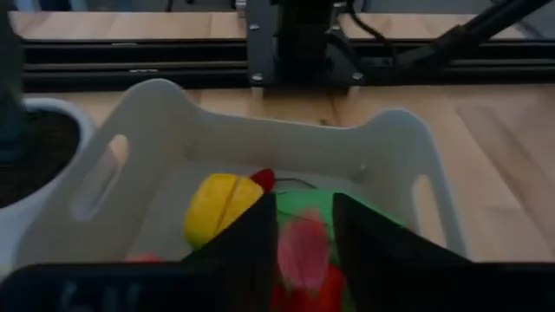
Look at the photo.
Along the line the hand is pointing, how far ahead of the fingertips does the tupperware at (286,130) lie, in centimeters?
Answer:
11.0 cm
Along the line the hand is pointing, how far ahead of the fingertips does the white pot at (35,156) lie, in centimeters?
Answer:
5.2 cm
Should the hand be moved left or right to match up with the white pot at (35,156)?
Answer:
left
